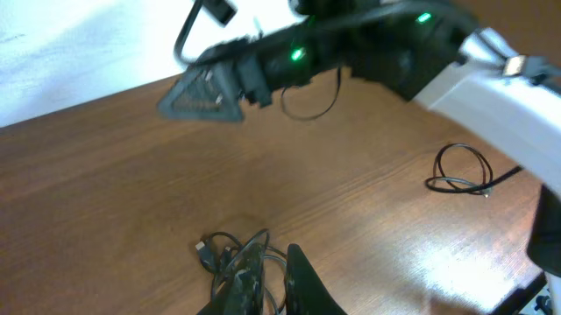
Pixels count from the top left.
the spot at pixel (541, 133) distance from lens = 22.0 cm
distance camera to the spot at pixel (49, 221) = 47.1 cm
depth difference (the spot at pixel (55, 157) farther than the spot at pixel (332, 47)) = 25.1 cm
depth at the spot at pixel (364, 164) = 61.6 cm
